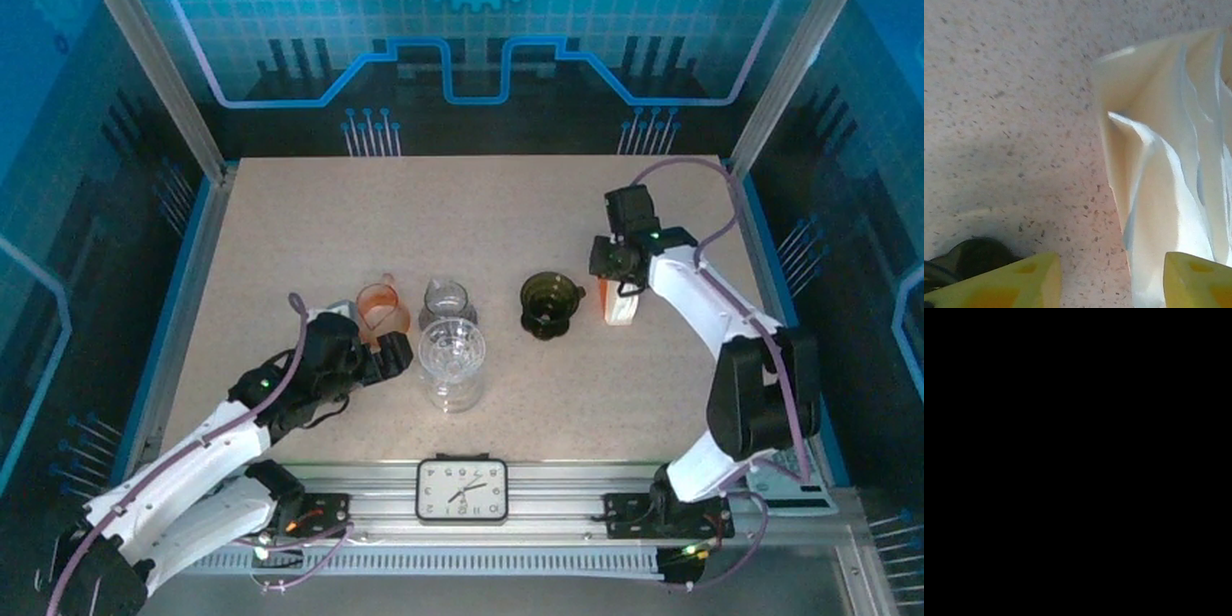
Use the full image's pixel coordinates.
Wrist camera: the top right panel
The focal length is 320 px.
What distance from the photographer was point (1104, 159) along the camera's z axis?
218 mm

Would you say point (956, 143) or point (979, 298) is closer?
point (979, 298)

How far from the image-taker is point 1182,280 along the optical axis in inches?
2.78

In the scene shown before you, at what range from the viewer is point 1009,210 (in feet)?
0.74

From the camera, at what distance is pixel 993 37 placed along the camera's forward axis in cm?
24.1

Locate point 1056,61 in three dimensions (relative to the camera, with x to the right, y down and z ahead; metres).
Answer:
(-0.015, -0.067, 0.231)

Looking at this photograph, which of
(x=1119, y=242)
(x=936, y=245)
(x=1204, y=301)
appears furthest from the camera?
(x=936, y=245)

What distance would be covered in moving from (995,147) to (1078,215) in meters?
0.08

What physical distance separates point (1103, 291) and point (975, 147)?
5.27 inches

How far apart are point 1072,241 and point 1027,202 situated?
0.04 m

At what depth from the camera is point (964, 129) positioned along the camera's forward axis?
0.24 meters

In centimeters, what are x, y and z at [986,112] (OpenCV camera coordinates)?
(-6.5, -3.0, 23.7)

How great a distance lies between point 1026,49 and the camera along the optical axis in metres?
0.24

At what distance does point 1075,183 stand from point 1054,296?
137mm

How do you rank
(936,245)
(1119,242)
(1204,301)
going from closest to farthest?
(1204,301)
(1119,242)
(936,245)

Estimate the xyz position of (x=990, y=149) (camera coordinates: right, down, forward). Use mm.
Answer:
(-62, -3, 234)

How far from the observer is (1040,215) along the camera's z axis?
22.3cm

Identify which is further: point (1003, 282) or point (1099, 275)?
point (1099, 275)

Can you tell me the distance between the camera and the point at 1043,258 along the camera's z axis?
0.09m

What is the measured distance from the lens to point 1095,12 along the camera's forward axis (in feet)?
0.75

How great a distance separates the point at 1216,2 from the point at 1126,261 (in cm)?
19.1

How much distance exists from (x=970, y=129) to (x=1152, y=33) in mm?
148

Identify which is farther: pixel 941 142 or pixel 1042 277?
pixel 941 142
